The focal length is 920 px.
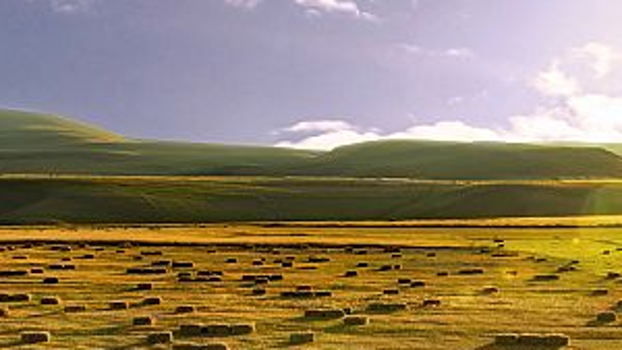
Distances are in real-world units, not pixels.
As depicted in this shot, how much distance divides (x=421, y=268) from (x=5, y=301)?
117ft

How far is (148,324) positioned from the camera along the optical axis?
1564 inches

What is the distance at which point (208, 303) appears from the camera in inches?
1966

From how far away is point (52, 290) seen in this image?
55.6 metres

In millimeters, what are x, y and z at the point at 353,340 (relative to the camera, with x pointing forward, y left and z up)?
(34707, -1630, -6336)

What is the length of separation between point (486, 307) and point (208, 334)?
50.5 feet

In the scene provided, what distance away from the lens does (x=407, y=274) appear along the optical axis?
68616mm

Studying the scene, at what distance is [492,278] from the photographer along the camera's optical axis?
63.1m

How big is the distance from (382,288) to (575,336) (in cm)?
2286

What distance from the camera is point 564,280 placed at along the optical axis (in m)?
59.9

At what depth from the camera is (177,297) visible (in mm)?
53546

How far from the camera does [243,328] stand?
3733 centimetres

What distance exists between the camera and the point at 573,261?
253 ft

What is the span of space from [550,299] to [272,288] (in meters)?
18.1

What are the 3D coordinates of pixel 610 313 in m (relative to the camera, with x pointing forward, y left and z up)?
(39.86, -13.41, -6.21)

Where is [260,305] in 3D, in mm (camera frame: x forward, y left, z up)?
(48485, 2631, -6909)
